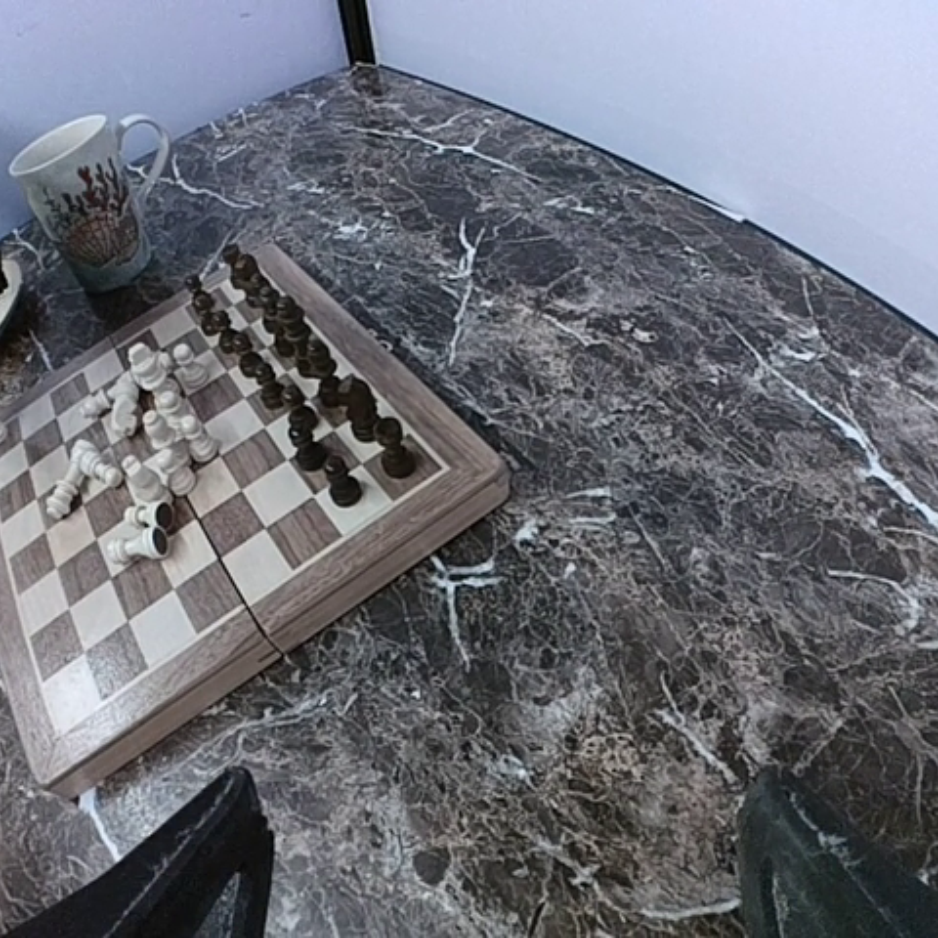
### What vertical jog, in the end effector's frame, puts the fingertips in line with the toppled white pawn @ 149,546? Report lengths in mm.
78 down

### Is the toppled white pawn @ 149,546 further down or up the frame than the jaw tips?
up

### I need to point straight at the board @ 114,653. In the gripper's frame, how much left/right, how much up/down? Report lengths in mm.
191 left, 115 down

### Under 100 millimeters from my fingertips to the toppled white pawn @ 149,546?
no

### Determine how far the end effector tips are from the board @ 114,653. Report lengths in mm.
271

